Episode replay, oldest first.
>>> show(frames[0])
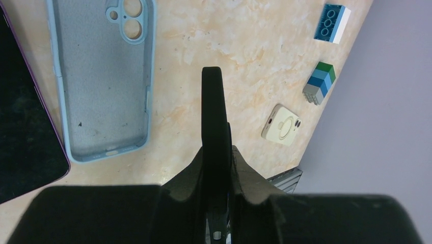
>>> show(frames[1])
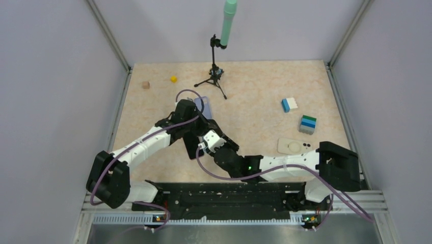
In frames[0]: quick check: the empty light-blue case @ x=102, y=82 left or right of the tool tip left
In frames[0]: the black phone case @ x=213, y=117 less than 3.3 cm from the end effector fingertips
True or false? false
